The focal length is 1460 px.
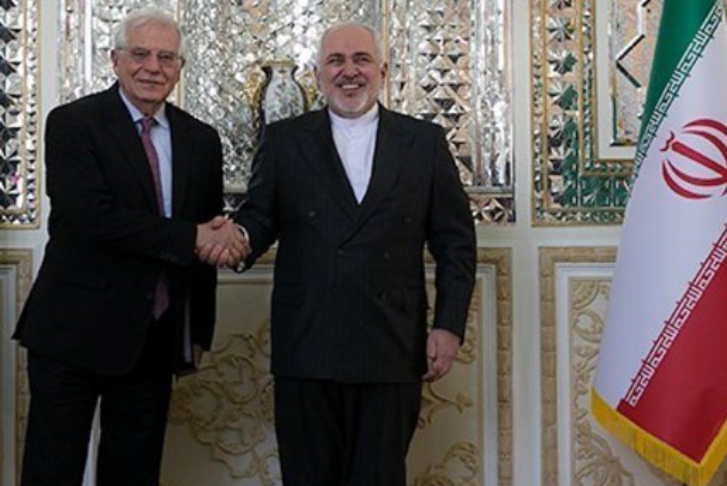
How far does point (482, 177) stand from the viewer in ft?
14.8

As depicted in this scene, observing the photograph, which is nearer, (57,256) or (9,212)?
(57,256)

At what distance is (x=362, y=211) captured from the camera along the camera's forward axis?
3713 mm

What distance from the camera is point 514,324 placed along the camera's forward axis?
4.48 m

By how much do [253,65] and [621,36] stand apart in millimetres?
1143

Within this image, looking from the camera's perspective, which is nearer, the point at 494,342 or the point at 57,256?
the point at 57,256

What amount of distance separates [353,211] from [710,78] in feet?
3.55

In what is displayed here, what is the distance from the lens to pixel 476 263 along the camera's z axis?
410cm

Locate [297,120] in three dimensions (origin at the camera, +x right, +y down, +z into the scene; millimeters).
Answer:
(-175, -321, 3845)

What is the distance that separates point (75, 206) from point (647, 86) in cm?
181

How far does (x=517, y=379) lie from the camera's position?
14.7 ft

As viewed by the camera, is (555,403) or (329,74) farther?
(555,403)

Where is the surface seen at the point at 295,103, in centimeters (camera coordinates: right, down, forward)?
(-21, -43, 450)

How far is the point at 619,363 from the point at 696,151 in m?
0.61

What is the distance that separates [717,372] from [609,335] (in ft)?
1.02

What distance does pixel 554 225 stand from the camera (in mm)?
4507

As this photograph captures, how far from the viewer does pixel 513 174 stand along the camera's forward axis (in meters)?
4.51

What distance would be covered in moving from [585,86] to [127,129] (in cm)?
155

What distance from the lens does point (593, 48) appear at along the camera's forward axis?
14.9ft

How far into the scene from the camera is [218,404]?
437 centimetres

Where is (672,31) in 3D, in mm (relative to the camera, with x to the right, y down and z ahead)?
(852, -583, 4122)
